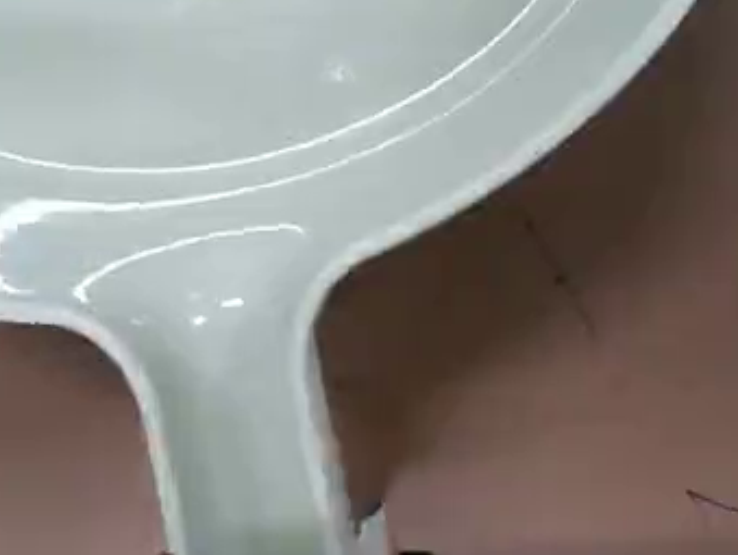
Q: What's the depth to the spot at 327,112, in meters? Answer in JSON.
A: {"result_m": 0.180}
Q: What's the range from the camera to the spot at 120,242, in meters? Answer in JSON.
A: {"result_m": 0.162}
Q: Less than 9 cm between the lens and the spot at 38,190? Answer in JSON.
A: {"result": false}
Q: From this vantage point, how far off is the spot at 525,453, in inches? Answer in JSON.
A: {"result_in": 8.3}
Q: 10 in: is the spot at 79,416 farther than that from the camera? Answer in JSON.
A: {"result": false}
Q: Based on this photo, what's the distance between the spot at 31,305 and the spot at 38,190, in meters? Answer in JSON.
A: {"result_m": 0.039}
